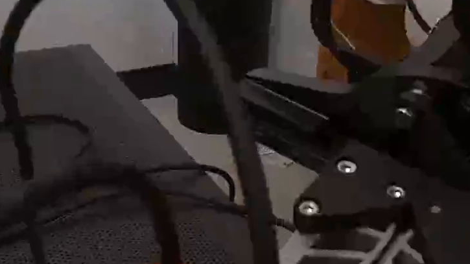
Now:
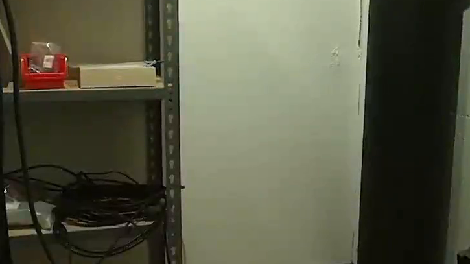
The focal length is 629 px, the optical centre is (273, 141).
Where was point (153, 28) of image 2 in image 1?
out of view
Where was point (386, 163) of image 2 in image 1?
out of view
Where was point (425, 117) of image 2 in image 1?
out of view
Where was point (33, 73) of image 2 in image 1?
out of view
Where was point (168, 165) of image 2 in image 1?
out of view
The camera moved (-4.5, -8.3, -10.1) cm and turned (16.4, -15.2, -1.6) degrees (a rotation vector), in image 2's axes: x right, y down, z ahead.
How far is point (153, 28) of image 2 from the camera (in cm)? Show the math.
Same point in image 1: out of view, so can't triangulate
Depth ≈ 178.1 cm
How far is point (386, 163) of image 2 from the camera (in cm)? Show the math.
Same point in image 1: out of view, so can't triangulate
Depth ≈ 186.2 cm
